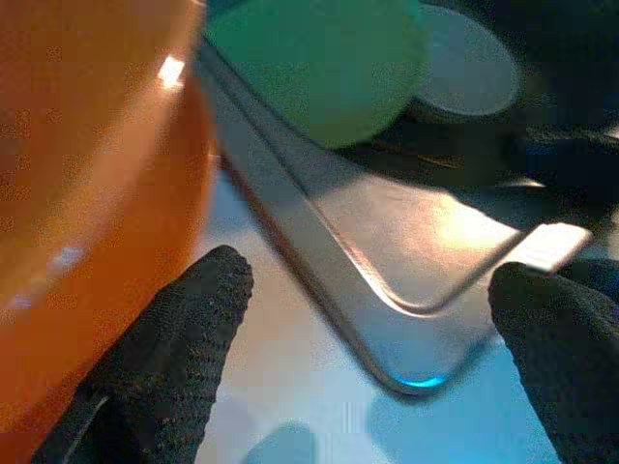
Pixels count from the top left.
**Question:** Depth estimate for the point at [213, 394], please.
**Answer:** 7.7 cm.

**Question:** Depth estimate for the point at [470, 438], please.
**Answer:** 13.3 cm.

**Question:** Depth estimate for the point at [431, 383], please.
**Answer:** 13.8 cm.

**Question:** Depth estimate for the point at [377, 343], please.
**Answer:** 13.9 cm.

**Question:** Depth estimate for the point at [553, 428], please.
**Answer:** 7.2 cm.

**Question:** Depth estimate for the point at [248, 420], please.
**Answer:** 12.3 cm.

